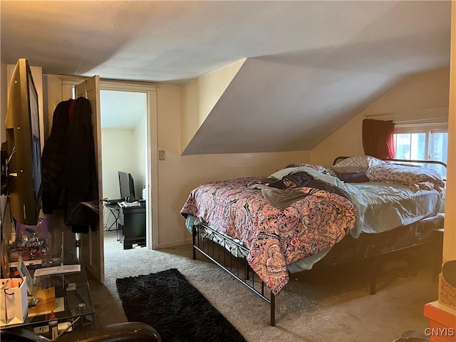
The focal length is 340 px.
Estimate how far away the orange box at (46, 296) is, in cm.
174.9
